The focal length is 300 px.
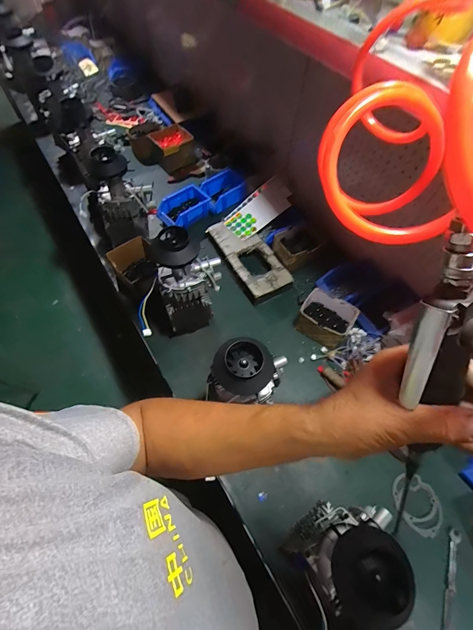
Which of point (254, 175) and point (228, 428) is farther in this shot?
point (254, 175)

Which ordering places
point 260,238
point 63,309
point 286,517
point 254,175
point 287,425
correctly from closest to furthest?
point 287,425, point 286,517, point 260,238, point 254,175, point 63,309

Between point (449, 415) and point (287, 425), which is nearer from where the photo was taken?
point (449, 415)

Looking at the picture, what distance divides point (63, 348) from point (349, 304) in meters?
1.528

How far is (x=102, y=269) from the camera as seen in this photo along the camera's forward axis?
1.782m

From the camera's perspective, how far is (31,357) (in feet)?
5.486

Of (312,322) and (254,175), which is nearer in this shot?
(312,322)

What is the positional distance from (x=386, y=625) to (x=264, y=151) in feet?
4.353

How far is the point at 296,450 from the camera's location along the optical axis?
28.6 centimetres

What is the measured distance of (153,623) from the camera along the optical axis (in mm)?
190

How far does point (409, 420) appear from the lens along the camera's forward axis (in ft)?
0.741

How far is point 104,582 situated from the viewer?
0.182m

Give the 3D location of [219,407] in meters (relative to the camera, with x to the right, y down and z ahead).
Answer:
(-0.019, 0.103, 0.337)

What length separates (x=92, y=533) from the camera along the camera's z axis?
197mm

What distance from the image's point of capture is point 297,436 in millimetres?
275

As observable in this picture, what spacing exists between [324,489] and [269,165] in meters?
1.091

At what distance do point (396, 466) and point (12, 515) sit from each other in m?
0.805

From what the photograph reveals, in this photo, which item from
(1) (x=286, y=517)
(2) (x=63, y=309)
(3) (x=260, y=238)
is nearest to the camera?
(1) (x=286, y=517)

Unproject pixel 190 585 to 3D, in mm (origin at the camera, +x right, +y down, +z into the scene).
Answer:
(-38, 221, 248)

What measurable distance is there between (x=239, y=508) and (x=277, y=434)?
20.92 inches

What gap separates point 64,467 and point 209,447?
0.476 feet

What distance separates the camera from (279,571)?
2.083 feet

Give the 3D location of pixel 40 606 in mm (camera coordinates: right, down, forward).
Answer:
(-99, 148, 154)
